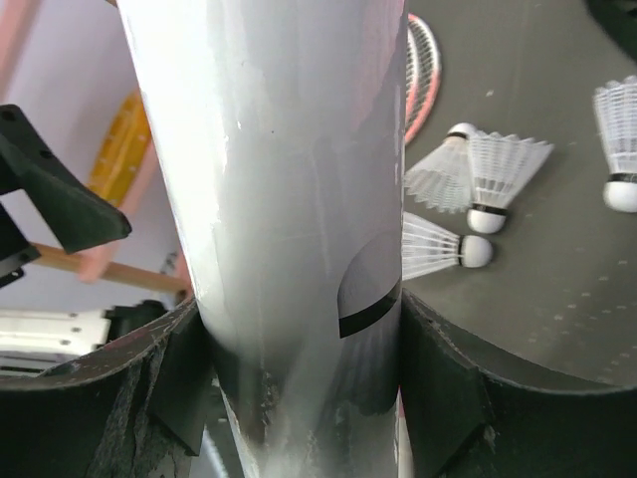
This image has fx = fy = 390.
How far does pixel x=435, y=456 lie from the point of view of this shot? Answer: 9.6 cm.
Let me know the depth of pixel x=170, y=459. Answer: 9.1 cm.
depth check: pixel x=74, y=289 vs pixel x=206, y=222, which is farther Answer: Pixel x=74, y=289.
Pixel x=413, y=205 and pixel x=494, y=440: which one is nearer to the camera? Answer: Pixel x=494, y=440.
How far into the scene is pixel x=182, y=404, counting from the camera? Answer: 9.9 cm.
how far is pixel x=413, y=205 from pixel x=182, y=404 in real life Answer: 33.7 cm.
